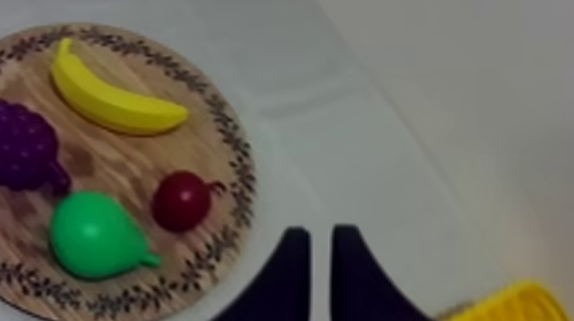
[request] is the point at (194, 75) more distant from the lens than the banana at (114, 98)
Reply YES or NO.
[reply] YES
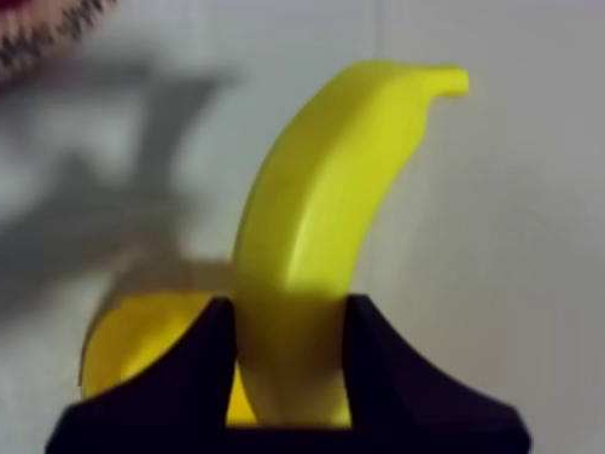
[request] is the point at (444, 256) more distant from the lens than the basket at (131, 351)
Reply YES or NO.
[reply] YES
